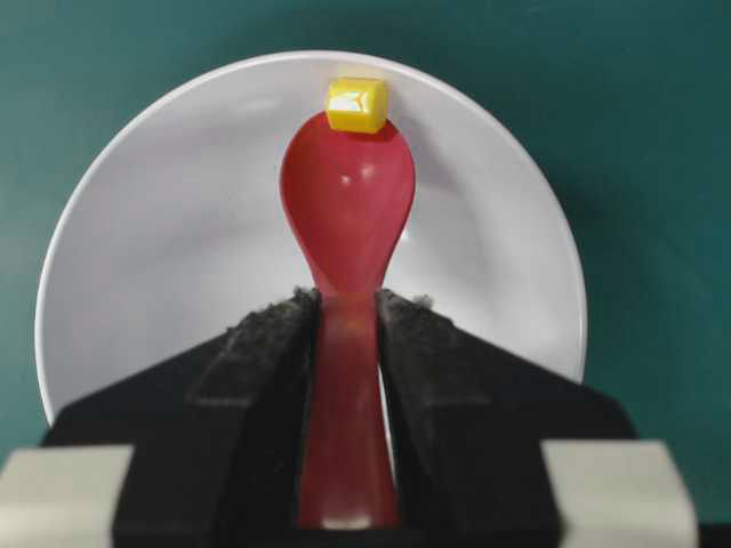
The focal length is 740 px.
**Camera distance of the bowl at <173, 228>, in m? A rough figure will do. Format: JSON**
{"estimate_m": 0.25}

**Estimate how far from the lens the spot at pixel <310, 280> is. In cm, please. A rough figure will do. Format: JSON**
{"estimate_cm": 27}

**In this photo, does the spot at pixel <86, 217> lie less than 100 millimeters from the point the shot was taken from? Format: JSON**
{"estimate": false}

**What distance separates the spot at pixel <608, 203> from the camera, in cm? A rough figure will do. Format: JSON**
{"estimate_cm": 27}

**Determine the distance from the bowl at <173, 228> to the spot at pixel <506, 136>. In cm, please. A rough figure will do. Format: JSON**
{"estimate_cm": 11}

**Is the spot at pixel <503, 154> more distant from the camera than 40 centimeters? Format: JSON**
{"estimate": false}

